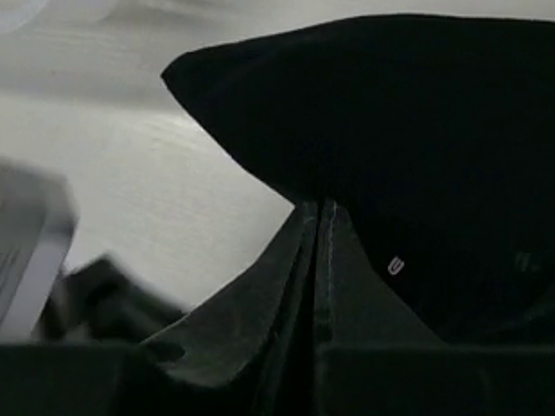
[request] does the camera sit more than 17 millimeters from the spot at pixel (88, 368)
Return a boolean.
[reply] true
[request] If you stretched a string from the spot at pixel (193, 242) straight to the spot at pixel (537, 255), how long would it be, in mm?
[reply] Roughly 188 millimeters in a straight line.
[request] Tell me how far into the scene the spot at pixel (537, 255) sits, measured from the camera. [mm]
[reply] Close to 304 millimeters.
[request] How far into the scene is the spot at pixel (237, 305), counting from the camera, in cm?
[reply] I'd estimate 9.4 centimeters.
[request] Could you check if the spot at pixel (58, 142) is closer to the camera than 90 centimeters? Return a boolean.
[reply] true
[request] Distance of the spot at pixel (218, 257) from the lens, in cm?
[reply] Close to 39.7 centimeters.
